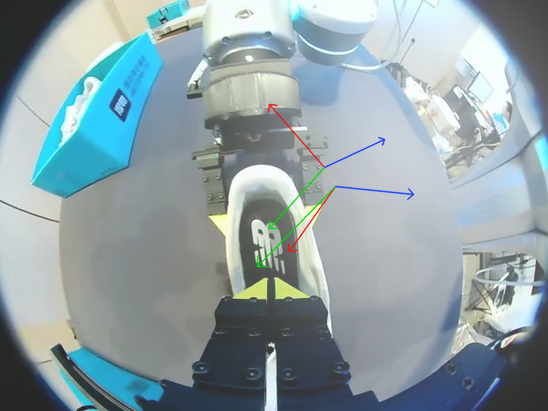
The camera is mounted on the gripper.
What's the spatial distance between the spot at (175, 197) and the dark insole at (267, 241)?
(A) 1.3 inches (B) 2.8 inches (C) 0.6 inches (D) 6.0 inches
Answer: (D)
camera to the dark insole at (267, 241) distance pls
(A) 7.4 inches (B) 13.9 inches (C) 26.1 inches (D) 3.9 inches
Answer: (A)
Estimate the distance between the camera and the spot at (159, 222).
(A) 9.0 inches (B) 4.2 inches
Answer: (A)
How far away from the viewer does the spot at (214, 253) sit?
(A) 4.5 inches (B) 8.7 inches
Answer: (B)
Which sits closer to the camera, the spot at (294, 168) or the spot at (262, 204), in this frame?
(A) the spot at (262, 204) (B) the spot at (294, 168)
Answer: (A)
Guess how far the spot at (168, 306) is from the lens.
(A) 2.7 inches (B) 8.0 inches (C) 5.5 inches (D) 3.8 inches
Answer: (B)
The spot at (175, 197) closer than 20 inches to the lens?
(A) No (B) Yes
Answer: (B)
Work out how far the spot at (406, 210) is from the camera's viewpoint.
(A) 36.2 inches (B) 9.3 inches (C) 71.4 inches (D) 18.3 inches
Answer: (B)
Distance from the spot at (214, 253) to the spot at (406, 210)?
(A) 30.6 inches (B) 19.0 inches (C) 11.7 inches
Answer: (C)
